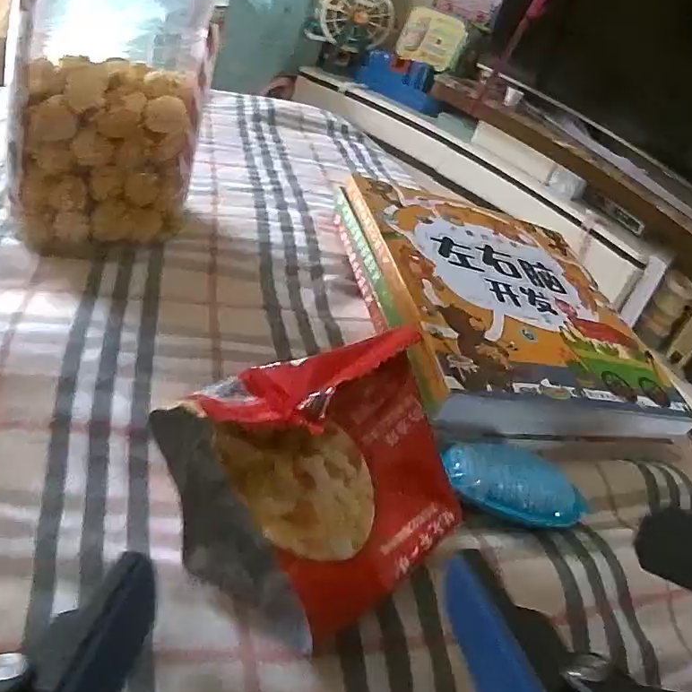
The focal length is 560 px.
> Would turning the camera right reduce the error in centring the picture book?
yes
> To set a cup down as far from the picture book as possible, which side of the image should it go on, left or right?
left
